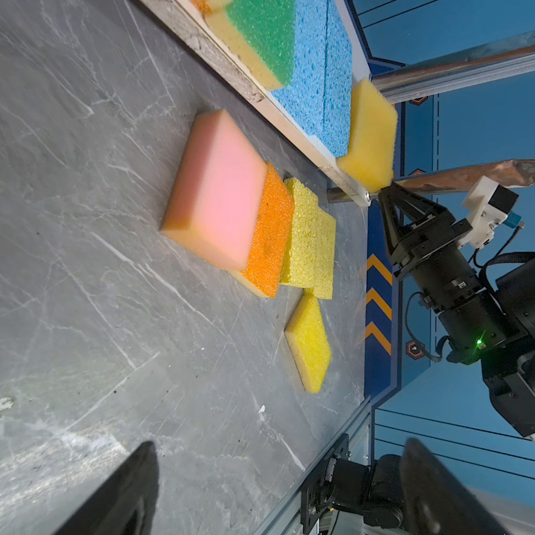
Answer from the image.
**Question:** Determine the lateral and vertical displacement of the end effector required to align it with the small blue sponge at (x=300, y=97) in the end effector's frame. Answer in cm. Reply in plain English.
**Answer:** The in-plane displacement from the gripper axis to the small blue sponge at (x=300, y=97) amounts to 1.9 centimeters to the right and 9.4 centimeters up.

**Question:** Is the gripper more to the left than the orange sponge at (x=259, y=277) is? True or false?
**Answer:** false

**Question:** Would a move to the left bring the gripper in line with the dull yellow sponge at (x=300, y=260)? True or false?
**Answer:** false

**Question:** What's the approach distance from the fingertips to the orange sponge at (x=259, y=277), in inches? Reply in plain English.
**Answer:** In the gripper's forward direction, the gap from the tips to the orange sponge at (x=259, y=277) measures 8.6 inches.

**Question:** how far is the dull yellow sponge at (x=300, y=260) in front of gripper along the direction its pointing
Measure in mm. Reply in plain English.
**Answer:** In the gripper's forward direction, the gap from the tips to the dull yellow sponge at (x=300, y=260) measures 305 millimeters.

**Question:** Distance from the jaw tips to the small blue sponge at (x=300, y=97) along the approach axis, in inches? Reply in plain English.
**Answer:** In the gripper's forward direction, the gap from the tips to the small blue sponge at (x=300, y=97) measures 8.7 inches.

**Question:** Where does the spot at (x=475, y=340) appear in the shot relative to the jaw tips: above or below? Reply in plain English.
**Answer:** In the shot, the spot at (x=475, y=340) is above the jaw tips.

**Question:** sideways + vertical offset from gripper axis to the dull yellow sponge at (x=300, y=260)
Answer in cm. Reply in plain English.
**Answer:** Aligning the claw with the dull yellow sponge at (x=300, y=260) in the end effector's frame takes 2.9 centimeters to the right and 7.3 centimeters down.

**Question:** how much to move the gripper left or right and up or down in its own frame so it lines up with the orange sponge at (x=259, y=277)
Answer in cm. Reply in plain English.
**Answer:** To center the orange sponge at (x=259, y=277) on the tool axis, the gripper moves 1.7 centimeters to the left and 5.2 centimeters down.

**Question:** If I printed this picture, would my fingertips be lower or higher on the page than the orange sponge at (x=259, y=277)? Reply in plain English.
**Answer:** In the picture, the fingertips appear lower than the orange sponge at (x=259, y=277).

